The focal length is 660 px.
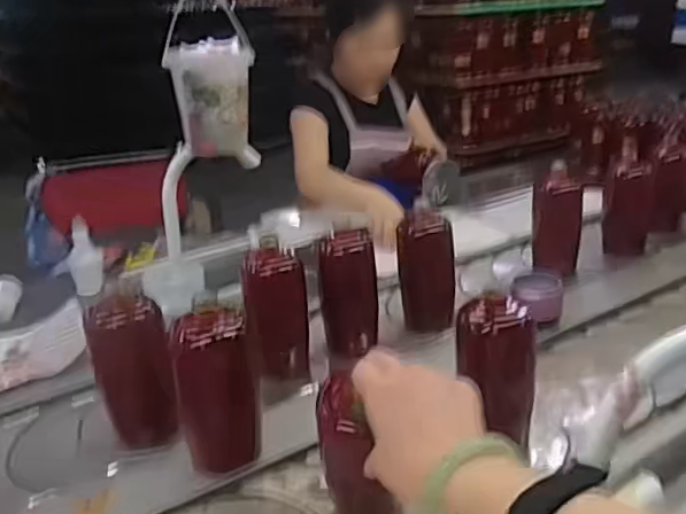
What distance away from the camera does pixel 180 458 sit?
72.3 cm

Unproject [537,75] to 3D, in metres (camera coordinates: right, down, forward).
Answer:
(0.628, -0.589, 2.099)

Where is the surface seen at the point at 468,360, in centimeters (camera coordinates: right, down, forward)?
(13.0, 10.8, 67.7)

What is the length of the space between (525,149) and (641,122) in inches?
16.83

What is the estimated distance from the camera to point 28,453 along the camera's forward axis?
78.7 centimetres

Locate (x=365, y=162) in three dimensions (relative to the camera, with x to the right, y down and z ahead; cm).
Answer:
(5.9, -23.9, 165.6)

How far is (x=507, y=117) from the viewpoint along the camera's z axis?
2124 millimetres

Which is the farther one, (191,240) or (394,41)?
(191,240)

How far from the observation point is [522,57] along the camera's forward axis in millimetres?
2049

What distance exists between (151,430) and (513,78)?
168.9 centimetres

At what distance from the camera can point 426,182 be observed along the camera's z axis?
1485 mm

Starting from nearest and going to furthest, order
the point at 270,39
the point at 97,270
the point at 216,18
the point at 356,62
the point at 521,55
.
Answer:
1. the point at 216,18
2. the point at 97,270
3. the point at 356,62
4. the point at 521,55
5. the point at 270,39

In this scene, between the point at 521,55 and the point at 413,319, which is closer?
the point at 413,319

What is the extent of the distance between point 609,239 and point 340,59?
2.602 feet

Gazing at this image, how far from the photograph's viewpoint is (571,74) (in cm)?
214.4

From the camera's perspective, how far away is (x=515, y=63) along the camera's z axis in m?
2.050

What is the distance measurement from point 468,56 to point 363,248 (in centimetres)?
125.8

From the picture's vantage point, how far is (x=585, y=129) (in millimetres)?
1765

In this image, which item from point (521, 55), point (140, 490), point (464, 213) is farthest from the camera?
point (521, 55)

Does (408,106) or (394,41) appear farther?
(408,106)

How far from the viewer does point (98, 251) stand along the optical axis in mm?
1231

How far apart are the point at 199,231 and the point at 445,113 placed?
2.835 ft

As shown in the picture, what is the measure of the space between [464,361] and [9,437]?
543 millimetres
